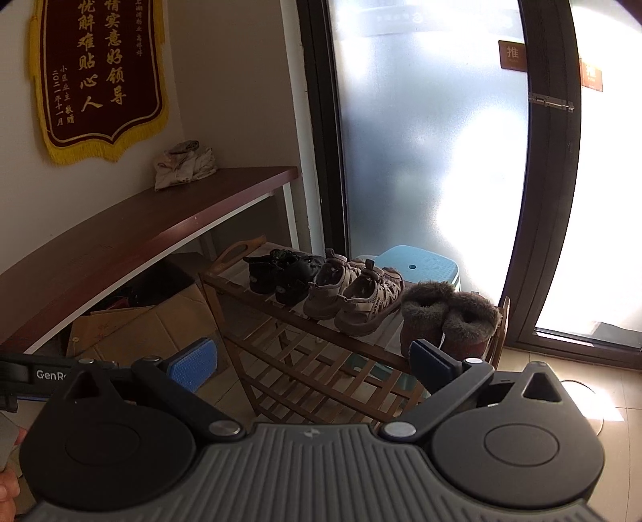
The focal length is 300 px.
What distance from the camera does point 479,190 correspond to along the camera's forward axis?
101.1cm

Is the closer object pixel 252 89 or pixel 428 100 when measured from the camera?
pixel 428 100

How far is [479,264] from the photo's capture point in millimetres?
1152

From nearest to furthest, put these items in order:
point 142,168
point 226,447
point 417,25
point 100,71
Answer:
point 226,447
point 417,25
point 100,71
point 142,168

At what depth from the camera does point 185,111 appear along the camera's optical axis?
1337 mm

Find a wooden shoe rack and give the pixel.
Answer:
[305,361]

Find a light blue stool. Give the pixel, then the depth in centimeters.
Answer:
(417, 267), 99.4 centimeters

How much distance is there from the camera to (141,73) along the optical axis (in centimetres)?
105.7

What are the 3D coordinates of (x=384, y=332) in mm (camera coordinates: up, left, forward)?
(-112, -131, 523)

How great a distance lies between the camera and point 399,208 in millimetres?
1244

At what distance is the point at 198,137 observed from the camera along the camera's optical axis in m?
1.39

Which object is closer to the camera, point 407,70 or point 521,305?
point 407,70

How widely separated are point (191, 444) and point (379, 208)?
1.32m

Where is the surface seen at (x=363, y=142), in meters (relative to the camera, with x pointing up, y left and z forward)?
(0.531, -0.218, 1.168)

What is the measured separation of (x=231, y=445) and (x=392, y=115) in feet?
4.03

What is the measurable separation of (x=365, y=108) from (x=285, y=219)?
58.8 centimetres

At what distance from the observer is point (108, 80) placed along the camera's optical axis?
0.93 m

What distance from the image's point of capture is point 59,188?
90.5 centimetres

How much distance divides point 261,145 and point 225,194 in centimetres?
41.9
